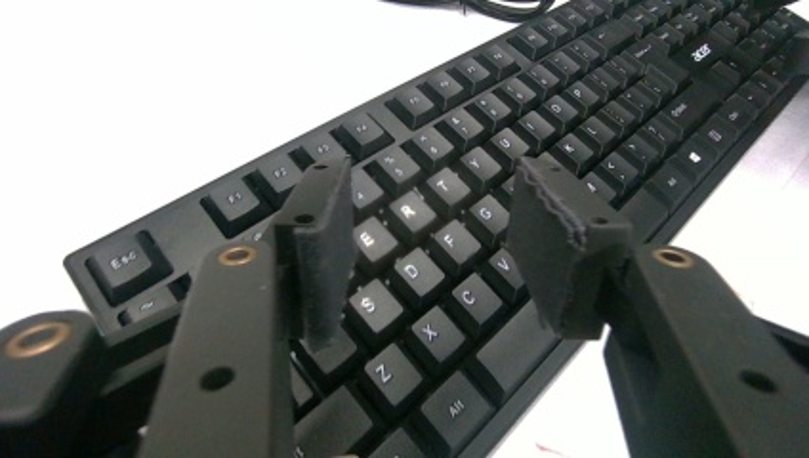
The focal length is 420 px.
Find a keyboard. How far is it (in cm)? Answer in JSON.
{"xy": [636, 90], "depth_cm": 20.8}
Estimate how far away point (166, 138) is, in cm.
17.5
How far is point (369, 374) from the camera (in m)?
0.121
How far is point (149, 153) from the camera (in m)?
0.170
